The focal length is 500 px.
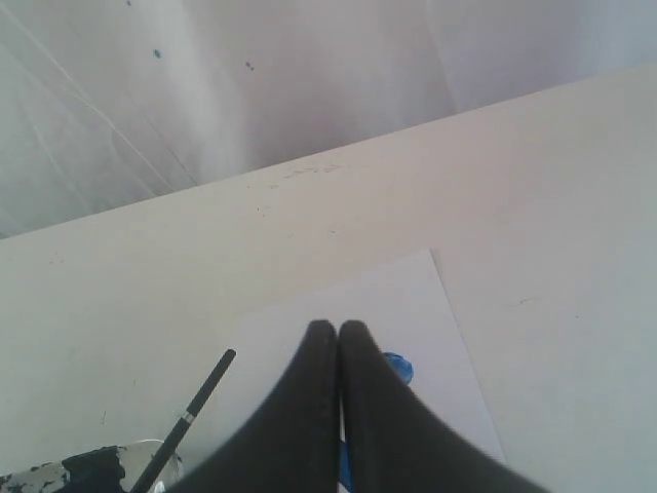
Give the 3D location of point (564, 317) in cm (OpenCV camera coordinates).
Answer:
(16.9, 6.6, 36.5)

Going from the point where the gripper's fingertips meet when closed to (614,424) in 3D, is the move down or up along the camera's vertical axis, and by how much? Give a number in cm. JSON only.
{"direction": "down", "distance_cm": 8.8}

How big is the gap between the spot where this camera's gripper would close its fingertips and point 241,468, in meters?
0.056

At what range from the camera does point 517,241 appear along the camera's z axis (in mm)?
422

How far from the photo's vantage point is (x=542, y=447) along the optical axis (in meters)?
0.317

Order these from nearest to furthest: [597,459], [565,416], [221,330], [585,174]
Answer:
[597,459]
[565,416]
[585,174]
[221,330]

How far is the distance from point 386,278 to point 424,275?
0.112 ft

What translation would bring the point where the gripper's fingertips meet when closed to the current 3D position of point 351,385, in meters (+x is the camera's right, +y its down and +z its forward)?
(0.003, -0.006, -0.032)

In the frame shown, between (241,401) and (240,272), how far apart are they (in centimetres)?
14.4

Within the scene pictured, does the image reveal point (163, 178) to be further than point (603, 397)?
Yes

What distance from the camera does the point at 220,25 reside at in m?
0.593

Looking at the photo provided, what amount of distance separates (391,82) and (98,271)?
434 millimetres

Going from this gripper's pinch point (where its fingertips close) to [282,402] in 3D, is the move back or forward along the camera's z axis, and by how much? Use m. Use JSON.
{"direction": "back", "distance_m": 0.037}

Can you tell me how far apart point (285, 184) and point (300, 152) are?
0.456 ft

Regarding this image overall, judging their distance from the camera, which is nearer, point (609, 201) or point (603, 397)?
point (603, 397)

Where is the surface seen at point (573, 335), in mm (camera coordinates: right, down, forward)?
(171, 77, 355)

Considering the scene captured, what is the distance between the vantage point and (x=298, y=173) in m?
0.604

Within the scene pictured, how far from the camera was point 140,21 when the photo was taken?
1.992ft

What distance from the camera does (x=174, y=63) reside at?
2.104 feet

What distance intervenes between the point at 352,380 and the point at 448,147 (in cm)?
46.9

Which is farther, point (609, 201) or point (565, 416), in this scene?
point (609, 201)

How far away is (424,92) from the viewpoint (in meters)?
0.639

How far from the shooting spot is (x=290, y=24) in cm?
58.5

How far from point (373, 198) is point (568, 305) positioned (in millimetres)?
217

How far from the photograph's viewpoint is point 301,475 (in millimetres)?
62

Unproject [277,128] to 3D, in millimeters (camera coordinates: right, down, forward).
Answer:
(-68, -133, 698)

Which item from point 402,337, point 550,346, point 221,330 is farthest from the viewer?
point 221,330
